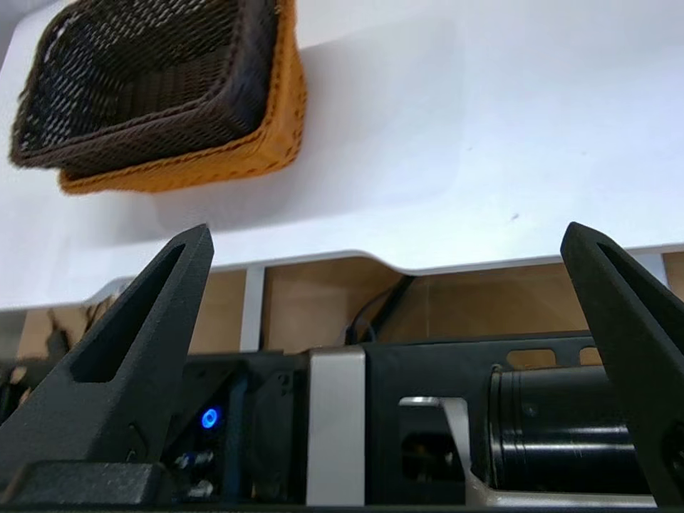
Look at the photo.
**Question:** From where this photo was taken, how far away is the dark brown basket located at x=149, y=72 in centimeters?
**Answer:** 63

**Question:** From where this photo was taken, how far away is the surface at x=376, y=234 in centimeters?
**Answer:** 41

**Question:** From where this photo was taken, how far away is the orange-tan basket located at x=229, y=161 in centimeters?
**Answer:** 43

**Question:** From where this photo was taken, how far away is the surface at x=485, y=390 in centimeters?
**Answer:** 30

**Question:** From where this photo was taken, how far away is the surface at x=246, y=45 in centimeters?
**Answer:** 39

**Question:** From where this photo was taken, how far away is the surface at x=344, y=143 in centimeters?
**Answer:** 46

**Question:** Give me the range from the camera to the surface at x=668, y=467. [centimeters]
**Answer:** 8

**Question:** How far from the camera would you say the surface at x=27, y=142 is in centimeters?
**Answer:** 49

